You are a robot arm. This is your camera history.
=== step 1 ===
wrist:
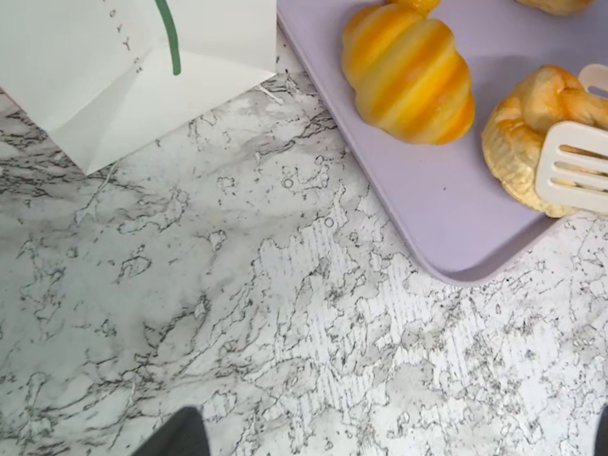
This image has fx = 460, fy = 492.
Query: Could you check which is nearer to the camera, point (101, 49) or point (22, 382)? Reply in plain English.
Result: Out of point (101, 49) and point (22, 382), closest to the camera is point (101, 49).
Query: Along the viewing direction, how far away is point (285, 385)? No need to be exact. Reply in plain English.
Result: Point (285, 385) sits 248 mm from the camera.
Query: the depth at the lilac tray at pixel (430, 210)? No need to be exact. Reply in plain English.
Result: The lilac tray at pixel (430, 210) sits 269 mm from the camera.
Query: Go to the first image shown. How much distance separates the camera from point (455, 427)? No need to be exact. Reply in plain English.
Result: The camera is separated from point (455, 427) by 251 mm.
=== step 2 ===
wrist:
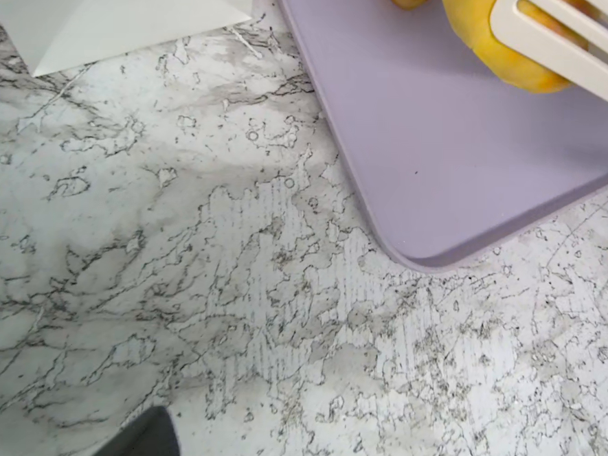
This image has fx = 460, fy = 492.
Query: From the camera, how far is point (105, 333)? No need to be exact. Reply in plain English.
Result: The estimated depth of point (105, 333) from the camera is 224 mm.
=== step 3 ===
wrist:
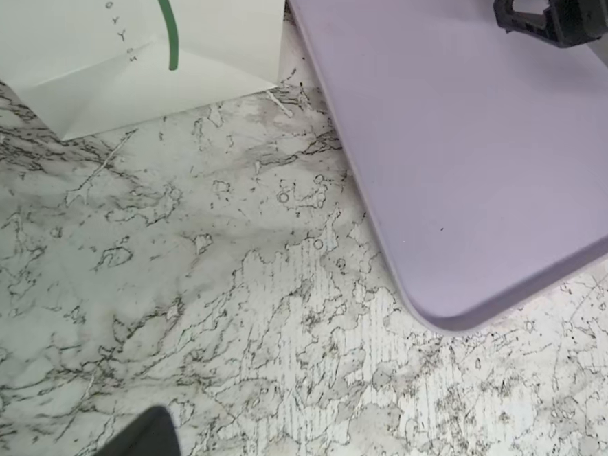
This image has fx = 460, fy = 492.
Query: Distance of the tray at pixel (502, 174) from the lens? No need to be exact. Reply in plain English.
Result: In camera coordinates, the tray at pixel (502, 174) has a depth of 277 mm.
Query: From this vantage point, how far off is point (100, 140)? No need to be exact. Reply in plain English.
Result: Point (100, 140) is at a depth of 256 mm.
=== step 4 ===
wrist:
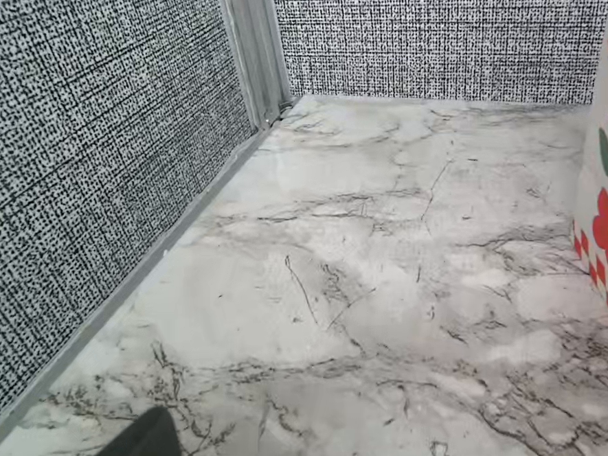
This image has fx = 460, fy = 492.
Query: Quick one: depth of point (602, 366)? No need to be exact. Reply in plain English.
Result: The photo places point (602, 366) at a depth of 214 mm.
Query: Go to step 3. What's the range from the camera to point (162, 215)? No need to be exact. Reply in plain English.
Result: Relative to the camera, point (162, 215) sits at a depth of 254 mm.
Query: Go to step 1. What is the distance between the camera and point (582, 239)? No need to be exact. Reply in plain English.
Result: Point (582, 239) has a depth from the camera of 278 mm.
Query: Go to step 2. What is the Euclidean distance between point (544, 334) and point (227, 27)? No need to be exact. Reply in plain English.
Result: Taking depth into account, point (544, 334) and point (227, 27) are 247 mm apart.
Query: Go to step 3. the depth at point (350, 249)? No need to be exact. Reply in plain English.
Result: Point (350, 249) is at a depth of 262 mm.
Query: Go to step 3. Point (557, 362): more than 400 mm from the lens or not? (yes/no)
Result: no
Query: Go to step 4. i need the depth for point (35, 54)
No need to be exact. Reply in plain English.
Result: Judging by eye, point (35, 54) is 336 mm from the camera.
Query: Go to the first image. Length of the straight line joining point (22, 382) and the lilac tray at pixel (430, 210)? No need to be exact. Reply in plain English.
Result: From point (22, 382) to the lilac tray at pixel (430, 210) it is 210 mm.
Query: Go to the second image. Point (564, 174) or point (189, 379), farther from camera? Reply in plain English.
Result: Of the two, point (564, 174) and point (189, 379), the farther is point (564, 174).
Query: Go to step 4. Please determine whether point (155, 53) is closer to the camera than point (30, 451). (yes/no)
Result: no
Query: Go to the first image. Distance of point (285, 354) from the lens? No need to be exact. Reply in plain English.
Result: Measured from the camera, point (285, 354) is 250 mm away.
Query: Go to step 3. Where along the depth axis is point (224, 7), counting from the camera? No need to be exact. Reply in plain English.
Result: The distance from the camera to point (224, 7) is 193 mm.
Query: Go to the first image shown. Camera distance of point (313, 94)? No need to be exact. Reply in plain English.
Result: The camera is separated from point (313, 94) by 278 mm.
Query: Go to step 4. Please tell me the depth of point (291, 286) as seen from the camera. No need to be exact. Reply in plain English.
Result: The z-distance from the camera to point (291, 286) is 304 mm.
